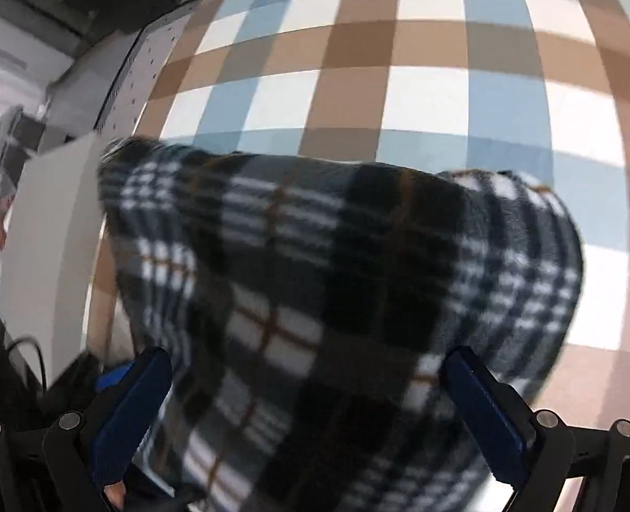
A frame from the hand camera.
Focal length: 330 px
Prompt: Depth-wise, the spot at (392, 85) or the spot at (537, 160): which comes first? Return JSON.
Response: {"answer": "spot at (537, 160)"}

Prompt: Verify: the spot at (90, 19) has smaller depth from the camera than the spot at (575, 182). Return JSON.
Response: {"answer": false}

Prompt: Depth estimate for the spot at (168, 64), please. I need it in cm. Return JSON.
Response: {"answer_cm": 34.6}

Prompt: Work out which of the spot at (372, 23) and the spot at (148, 399) is closer to the camera. Return JSON.
Response: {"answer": "spot at (148, 399)"}

Prompt: Distance, the spot at (372, 23) to the spot at (90, 19) (cm)? Return JSON.
Response: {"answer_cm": 205.6}

